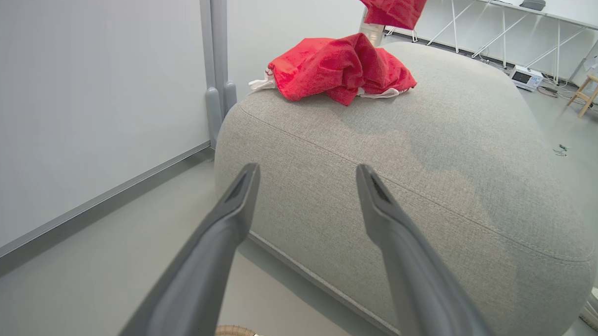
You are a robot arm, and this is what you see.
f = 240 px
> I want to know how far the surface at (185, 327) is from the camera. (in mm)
The camera is 53 millimeters from the surface at (185, 327).
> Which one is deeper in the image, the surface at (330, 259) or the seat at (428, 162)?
It's the surface at (330, 259).
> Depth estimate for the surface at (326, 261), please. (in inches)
It's roughly 14.3 inches from the lens.
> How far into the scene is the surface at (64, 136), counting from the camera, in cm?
The camera is 40.9 centimeters from the surface at (64, 136).
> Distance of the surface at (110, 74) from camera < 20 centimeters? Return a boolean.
false
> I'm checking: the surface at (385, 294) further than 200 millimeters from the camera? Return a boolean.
true
